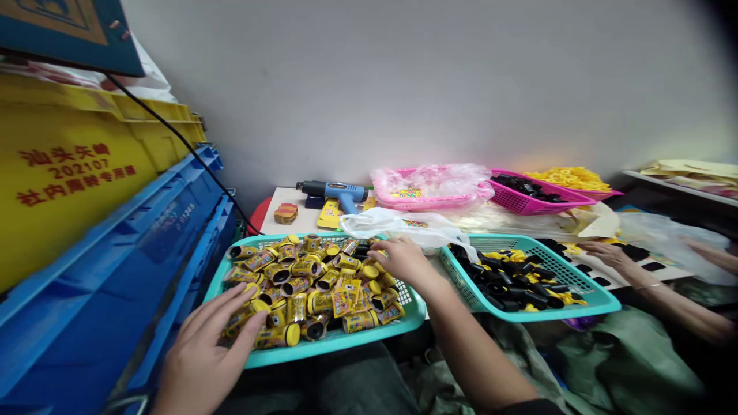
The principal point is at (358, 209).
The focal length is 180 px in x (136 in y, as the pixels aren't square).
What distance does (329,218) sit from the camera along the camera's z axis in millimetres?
572

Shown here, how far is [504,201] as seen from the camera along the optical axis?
2.094ft

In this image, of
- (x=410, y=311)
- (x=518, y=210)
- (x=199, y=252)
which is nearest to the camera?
(x=410, y=311)

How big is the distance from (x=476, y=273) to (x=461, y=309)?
0.250m

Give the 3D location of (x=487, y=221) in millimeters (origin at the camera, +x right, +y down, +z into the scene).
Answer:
(420, 52, 588)

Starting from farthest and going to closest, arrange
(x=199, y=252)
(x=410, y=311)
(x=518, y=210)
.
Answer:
(x=518, y=210) > (x=199, y=252) > (x=410, y=311)

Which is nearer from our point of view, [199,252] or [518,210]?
[199,252]

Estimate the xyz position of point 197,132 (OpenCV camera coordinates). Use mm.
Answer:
(-396, -252, 446)

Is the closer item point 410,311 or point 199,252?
point 410,311

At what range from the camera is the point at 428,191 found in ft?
2.355

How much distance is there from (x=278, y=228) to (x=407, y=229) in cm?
37.0

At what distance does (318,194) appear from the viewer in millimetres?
615

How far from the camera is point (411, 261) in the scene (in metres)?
0.283

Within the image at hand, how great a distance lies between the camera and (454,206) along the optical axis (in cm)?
58.8

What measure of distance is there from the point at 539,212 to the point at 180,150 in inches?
40.54

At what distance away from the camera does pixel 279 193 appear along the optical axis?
0.701 meters

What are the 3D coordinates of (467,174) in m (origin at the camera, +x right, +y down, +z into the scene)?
(0.388, -0.162, 0.643)

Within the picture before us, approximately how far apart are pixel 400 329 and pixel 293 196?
59.7 cm

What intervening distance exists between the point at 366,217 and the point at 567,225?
2.805ft

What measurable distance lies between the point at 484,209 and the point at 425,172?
278 mm

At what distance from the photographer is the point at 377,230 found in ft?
1.523

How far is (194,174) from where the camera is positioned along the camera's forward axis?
0.433m

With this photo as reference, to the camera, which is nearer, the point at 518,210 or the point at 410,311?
the point at 410,311
